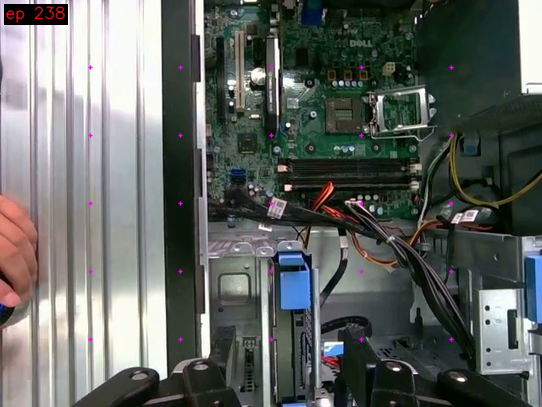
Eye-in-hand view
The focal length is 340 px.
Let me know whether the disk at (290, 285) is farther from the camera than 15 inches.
no
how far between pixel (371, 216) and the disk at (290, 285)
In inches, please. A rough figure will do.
5
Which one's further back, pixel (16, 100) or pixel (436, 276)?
pixel (16, 100)
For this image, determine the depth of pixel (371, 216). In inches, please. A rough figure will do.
13
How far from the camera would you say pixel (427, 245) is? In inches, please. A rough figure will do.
14
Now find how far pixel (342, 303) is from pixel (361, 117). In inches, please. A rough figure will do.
9
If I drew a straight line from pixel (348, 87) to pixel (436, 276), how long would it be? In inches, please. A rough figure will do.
9
